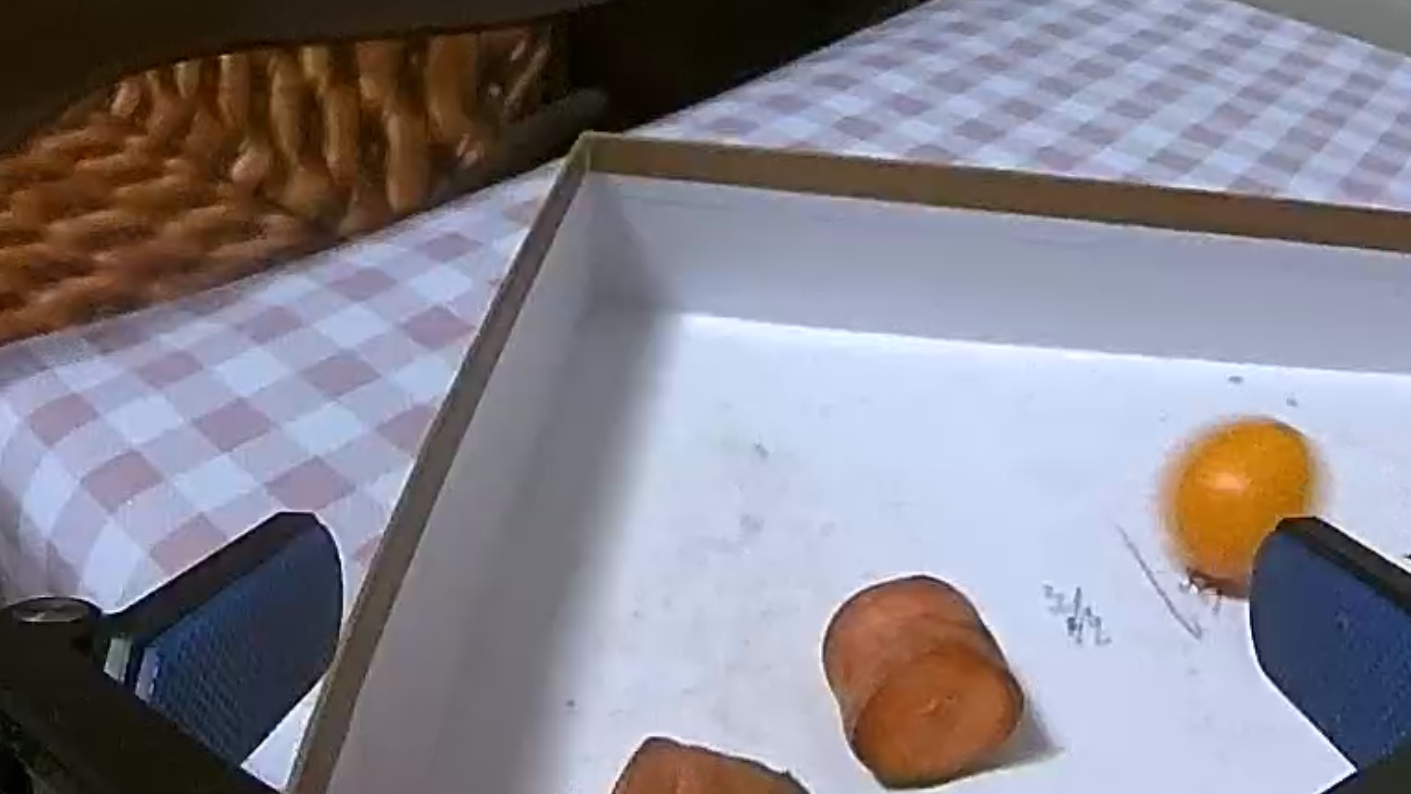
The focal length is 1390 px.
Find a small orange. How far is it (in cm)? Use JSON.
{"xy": [1248, 472], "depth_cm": 25.4}
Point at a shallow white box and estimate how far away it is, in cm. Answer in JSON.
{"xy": [744, 388], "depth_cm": 31.3}
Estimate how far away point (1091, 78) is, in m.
0.527
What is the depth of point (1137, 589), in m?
0.259
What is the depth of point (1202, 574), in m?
0.262
